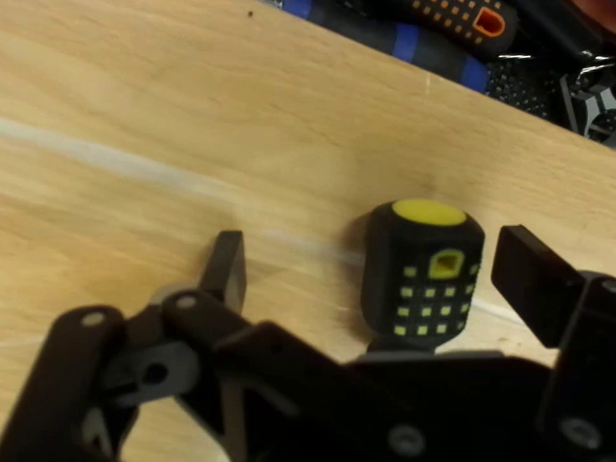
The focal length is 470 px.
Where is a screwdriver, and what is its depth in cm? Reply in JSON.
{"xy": [424, 283], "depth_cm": 15.3}
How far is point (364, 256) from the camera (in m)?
0.18
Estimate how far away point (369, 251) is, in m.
0.17
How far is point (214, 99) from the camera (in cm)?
15.9
